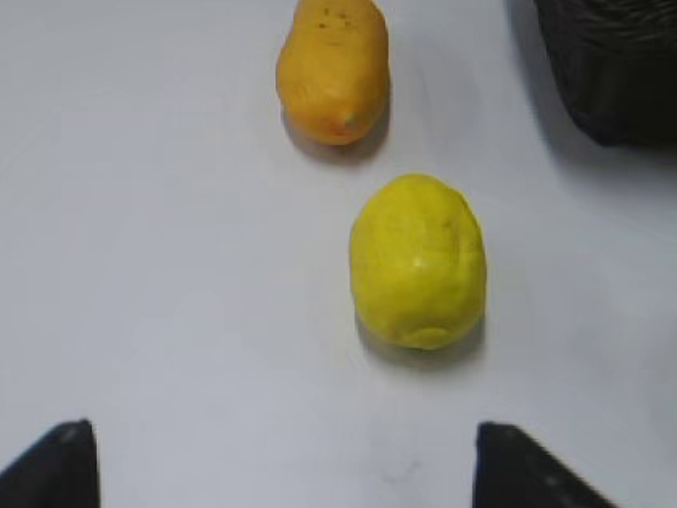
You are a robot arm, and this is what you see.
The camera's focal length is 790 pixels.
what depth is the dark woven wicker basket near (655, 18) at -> Looks like 0.370 metres.
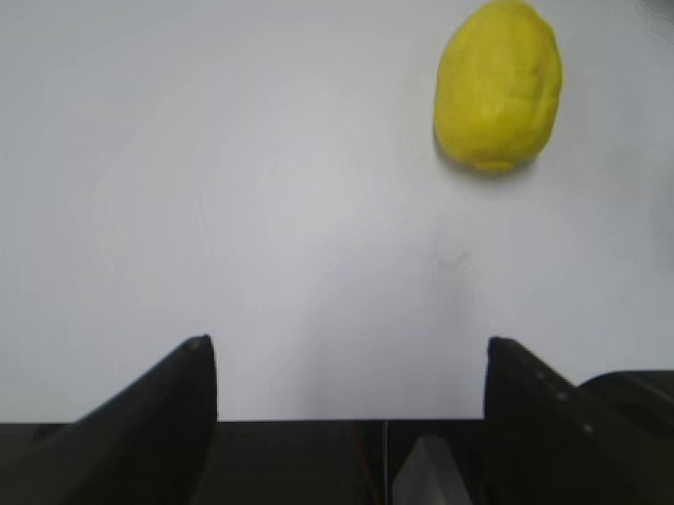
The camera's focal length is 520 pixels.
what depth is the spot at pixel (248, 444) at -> Looks like 0.294 metres.
